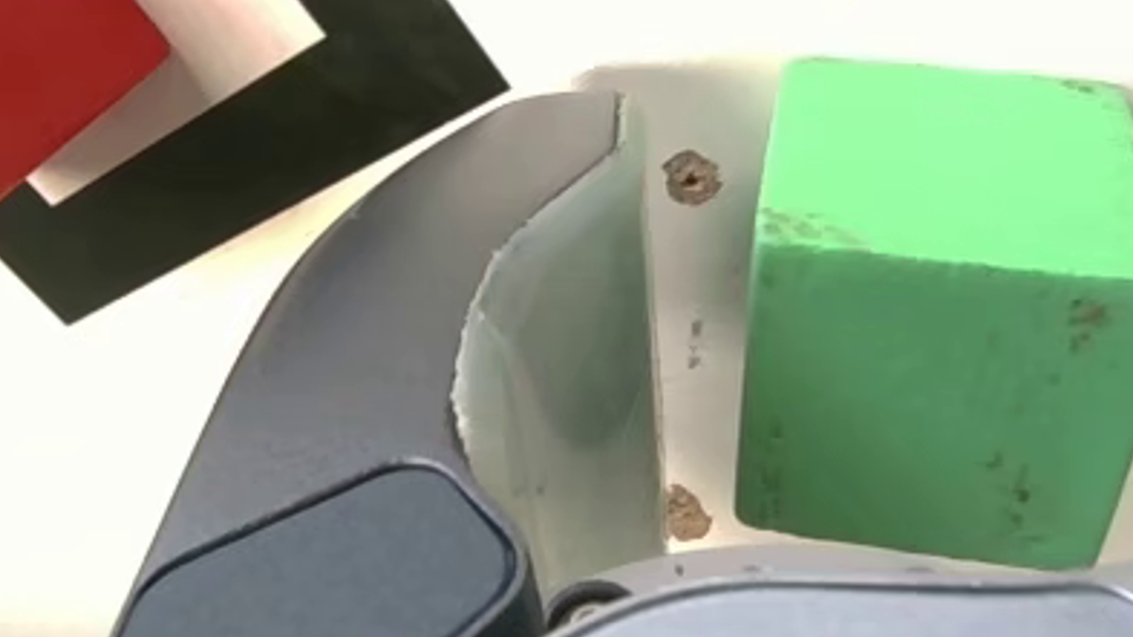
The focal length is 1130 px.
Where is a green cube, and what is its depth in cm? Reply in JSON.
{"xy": [970, 257], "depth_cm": 10.3}
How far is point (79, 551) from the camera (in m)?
0.228
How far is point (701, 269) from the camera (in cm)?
15.9
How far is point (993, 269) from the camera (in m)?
0.102
